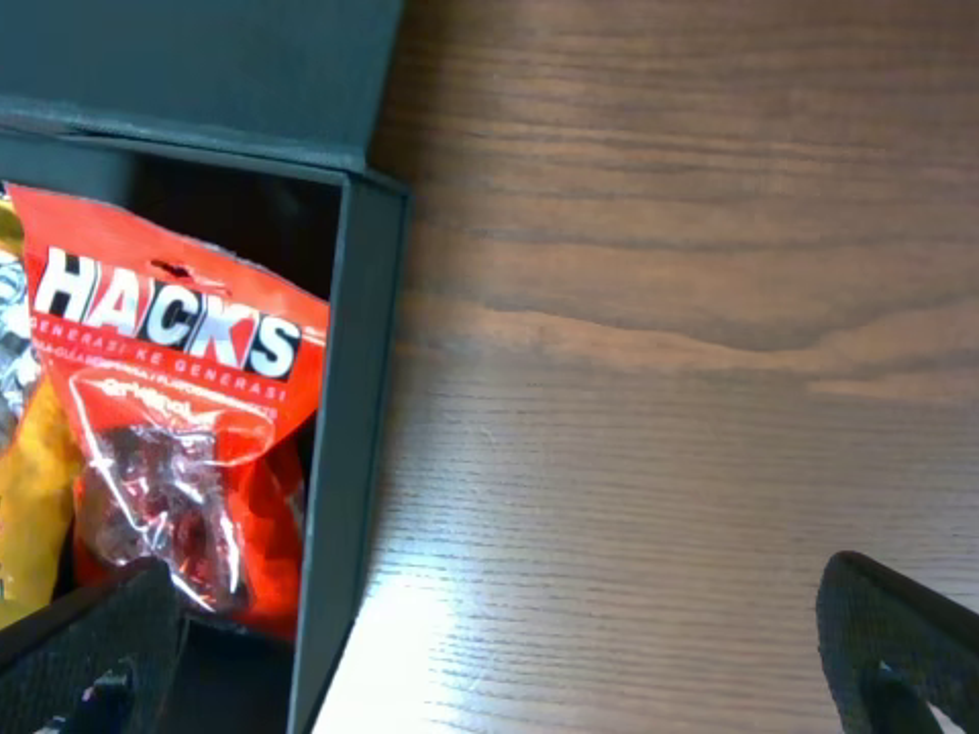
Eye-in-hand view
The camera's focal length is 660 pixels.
If I push the bag @ (178,335) from its left side, will it move toward the centre or away from the centre of the photo?
Toward the centre
After the wrist spins the camera 180 degrees about its viewing axis, where does the bag @ (178,335) appear, left or right?
Right
